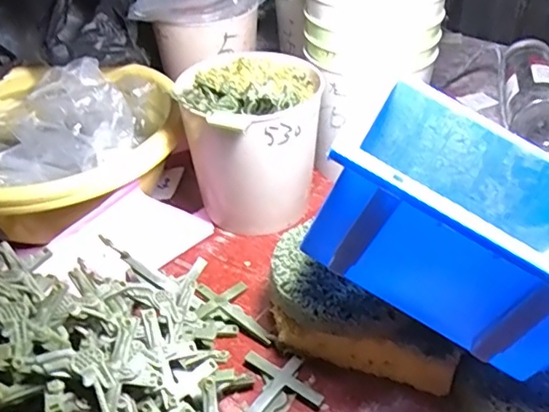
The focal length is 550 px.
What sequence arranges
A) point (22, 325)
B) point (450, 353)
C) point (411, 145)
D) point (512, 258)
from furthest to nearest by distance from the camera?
point (411, 145) > point (450, 353) > point (22, 325) > point (512, 258)

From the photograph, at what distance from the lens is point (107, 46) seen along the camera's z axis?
1.702 feet

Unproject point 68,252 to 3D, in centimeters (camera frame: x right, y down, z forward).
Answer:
(-15.9, 3.6, 42.1)

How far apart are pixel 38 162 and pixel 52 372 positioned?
0.711ft

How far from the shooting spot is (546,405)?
0.296m

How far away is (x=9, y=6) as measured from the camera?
1.914 feet

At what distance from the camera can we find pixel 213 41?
1.822ft

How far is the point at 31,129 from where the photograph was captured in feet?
1.540

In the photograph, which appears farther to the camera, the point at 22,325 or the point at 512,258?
the point at 22,325

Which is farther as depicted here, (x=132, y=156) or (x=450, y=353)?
(x=132, y=156)

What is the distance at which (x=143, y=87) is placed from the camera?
0.515 metres

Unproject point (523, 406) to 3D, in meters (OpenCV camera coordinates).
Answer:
(0.135, 0.109, 0.297)

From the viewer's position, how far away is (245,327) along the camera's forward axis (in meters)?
0.382

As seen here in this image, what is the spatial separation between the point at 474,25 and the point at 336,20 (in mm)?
930

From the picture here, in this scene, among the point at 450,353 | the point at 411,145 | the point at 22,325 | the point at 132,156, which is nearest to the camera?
the point at 22,325

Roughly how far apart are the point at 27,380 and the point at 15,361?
1.1 cm

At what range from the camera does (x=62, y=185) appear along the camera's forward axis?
39.4 cm

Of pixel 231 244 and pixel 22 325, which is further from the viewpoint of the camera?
pixel 231 244

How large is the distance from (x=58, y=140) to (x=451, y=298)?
342mm

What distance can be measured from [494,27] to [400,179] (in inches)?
43.85

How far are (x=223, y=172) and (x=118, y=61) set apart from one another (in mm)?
175

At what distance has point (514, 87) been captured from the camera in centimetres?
56.6

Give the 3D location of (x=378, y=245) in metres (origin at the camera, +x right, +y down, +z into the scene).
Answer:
(0.053, 0.020, 0.278)
